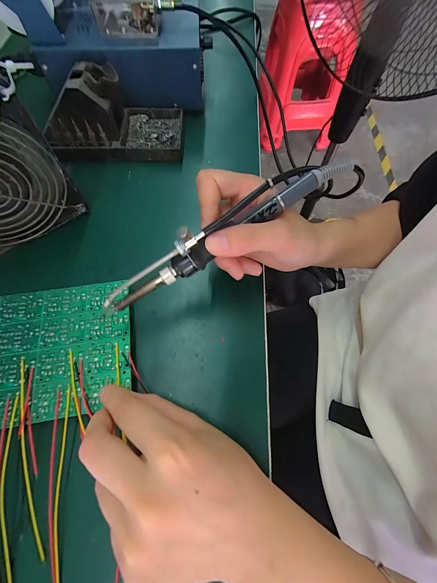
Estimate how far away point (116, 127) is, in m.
0.248
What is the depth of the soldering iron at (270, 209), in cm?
18.1
